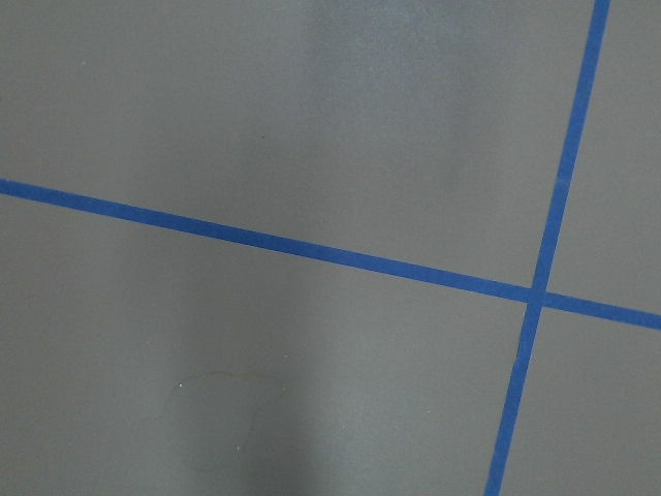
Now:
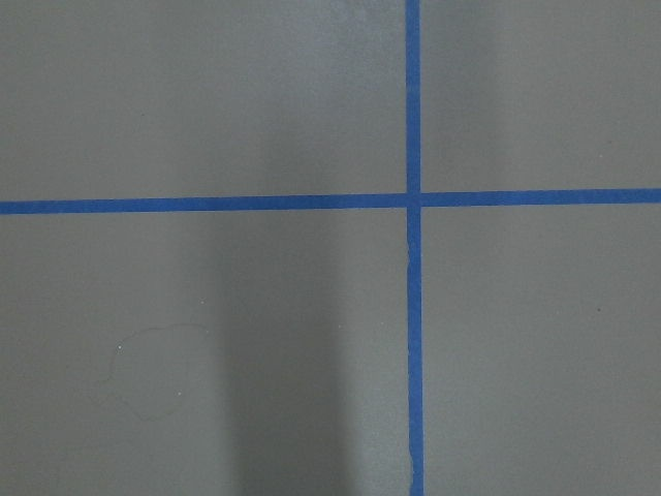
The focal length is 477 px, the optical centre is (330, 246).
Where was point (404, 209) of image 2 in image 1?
[524, 304]
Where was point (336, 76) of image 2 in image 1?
[485, 147]
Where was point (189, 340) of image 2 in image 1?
[261, 393]
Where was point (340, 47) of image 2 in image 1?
[497, 116]
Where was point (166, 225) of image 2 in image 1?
[262, 264]
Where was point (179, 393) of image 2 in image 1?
[236, 447]
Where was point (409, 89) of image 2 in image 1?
[559, 179]
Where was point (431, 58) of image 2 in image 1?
[589, 152]
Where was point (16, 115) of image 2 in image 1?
[111, 98]
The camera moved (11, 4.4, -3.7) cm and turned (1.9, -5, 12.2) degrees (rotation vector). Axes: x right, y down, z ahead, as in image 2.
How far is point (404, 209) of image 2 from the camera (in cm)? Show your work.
In image 1: (524, 304)
Lens distortion: small
Corrected for the turn = (524, 304) rotated by (-1.9, 5, -12.2) degrees = (585, 274)
Shift in x = 585 - 404 = 181 px
Pixels from centre = 585 - 330 = 255 px
Depth = (focal length * move right - pixels from centre * move ahead) / shift = (477 * 11 - 255 * (-3.7)) / 181 = (5247 - (-943.5)) / 181 = 6190.5 / 181 = 34.2 cm
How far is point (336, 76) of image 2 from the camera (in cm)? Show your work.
In image 1: (485, 147)
Lens distortion: small
Corrected for the turn = (485, 147) rotated by (-1.9, 5, -12.2) degrees = (507, 125)
Shift in x = 507 - 336 = 171 px
Pixels from centre = 507 - 330 = 177 px
Depth = (focal length * move right - pixels from centre * move ahead) / shift = (477 * 11 - 177 * (-3.7)) / 171 = (5247 - (-654.9)) / 171 = 5901.9 / 171 = 34.5 cm
